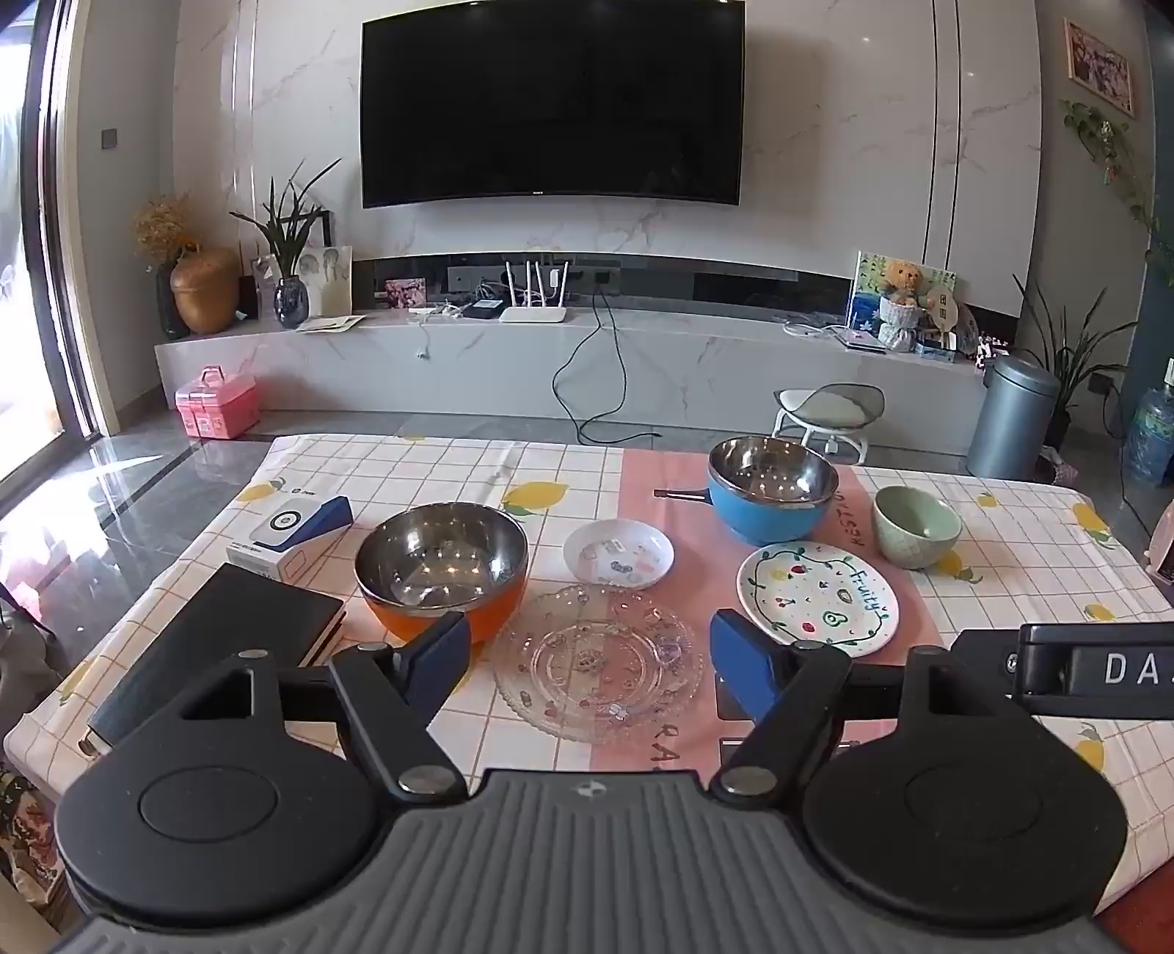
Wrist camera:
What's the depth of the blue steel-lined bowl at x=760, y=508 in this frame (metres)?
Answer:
0.446 m.
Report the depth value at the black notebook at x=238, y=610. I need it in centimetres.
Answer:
36.0 cm.
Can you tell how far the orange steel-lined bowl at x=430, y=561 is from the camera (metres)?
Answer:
0.397 m.
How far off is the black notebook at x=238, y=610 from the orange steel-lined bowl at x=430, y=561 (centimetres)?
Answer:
16.6 cm.
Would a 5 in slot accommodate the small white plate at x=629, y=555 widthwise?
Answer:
Yep.
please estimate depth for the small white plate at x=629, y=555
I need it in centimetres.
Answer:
48.0 cm.
